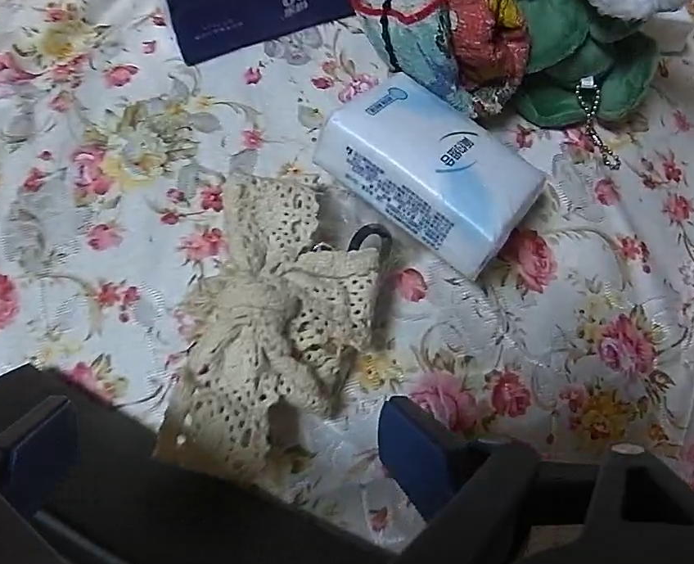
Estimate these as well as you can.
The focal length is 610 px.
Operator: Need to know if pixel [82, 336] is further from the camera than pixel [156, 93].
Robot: No.
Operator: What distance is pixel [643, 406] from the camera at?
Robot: Approx. 8.5 in.
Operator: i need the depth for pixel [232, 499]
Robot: Approx. 7.2 in.
